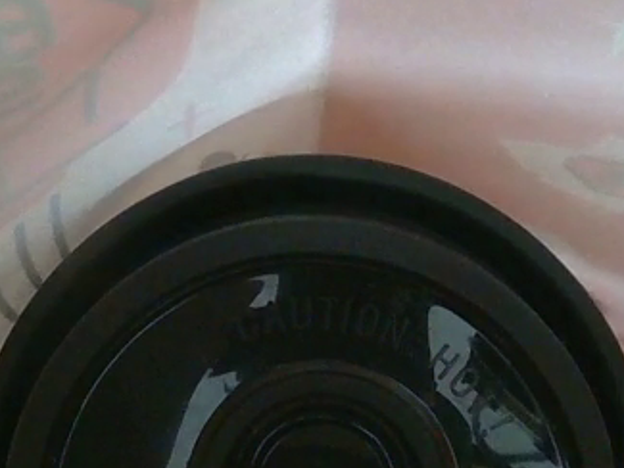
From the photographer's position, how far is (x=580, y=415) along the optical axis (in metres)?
0.085

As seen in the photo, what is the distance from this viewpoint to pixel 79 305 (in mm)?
91

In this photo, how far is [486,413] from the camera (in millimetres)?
84

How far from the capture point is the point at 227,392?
83mm

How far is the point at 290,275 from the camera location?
0.085 metres

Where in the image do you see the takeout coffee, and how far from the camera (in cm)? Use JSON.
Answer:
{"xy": [304, 445], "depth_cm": 8.3}

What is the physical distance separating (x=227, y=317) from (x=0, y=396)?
3.0 centimetres

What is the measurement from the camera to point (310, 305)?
8.4 centimetres

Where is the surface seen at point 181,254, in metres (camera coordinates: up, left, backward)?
(-0.002, 0.015, -0.084)

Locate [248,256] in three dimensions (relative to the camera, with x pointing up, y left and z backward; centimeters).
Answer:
(-0.2, 0.7, -8.4)

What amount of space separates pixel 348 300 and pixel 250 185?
0.019 metres

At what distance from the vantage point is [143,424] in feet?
0.273

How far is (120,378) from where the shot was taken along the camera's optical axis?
0.084m

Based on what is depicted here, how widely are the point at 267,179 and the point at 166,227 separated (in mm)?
14
